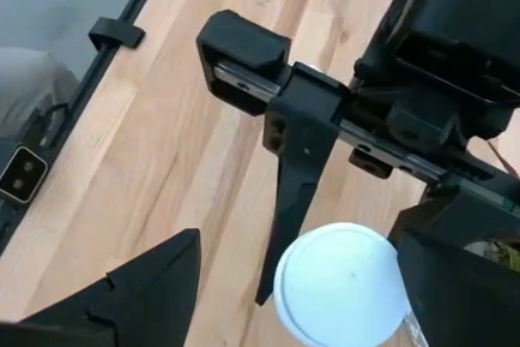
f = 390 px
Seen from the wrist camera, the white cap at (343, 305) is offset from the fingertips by 1.2 centimetres to the right.
